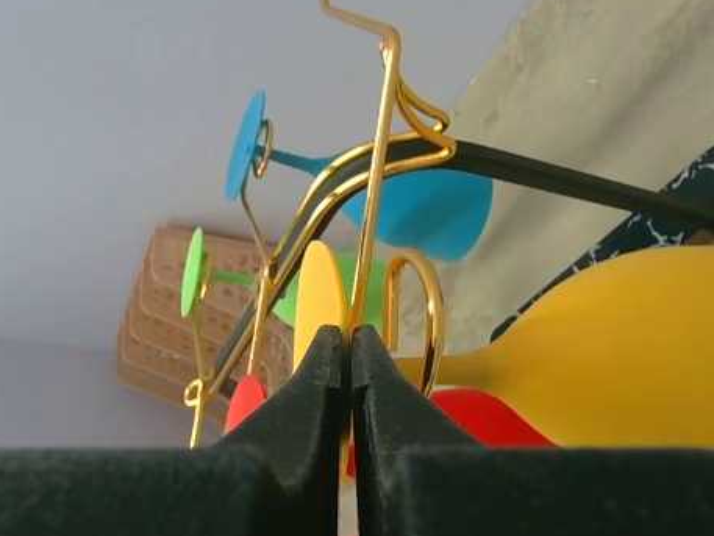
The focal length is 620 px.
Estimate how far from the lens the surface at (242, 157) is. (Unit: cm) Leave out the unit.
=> 39.6
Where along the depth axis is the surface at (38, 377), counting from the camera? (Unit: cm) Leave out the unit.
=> 101.6
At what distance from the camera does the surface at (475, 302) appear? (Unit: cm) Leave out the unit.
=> 62.2
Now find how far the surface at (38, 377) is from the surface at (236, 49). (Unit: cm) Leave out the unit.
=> 69.5
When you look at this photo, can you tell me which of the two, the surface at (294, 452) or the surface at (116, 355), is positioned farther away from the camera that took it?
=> surface at (116, 355)
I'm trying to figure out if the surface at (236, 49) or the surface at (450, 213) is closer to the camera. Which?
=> surface at (450, 213)
